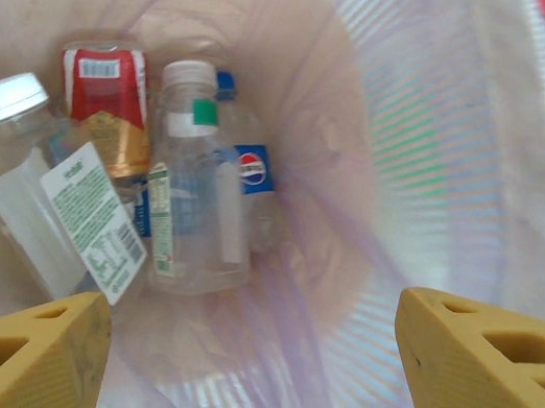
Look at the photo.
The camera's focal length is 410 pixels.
- Which side of the frame, left or right, would you cut away to lose the bottle located at [197, 222] while keeping the white rectangular label located at [78, 189]?
= right
- Want the white rectangular label located at [78, 189] farther from the image centre? Push it from which side, right or left?
= right
